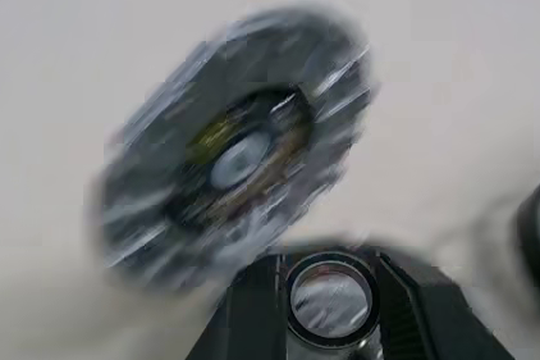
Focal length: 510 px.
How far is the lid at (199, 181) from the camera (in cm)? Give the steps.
Real span ≈ 8.8 cm
Opposite edges: (114, 267), (352, 28)
Apparent span = √((352 - 114)² + (267 - 28)²) = 337 px
Distance from the camera = focal length × real span / apparent span = 510 × 8.8 / 337 = 13.3 cm
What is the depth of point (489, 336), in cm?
6.9
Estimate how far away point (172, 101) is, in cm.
10.7
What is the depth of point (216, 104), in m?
0.119
